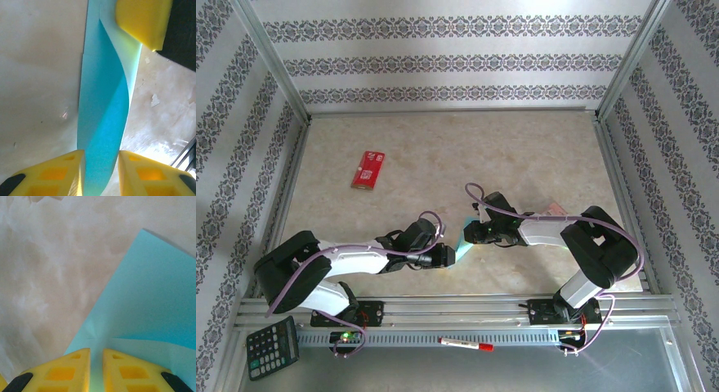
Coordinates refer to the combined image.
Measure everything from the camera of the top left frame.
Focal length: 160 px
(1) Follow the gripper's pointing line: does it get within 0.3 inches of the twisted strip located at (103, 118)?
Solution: No.
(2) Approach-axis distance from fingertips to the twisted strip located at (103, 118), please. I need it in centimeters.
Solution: Along the tool axis, the twisted strip located at (103, 118) sits beyond the tool tip by 1.4 centimeters.
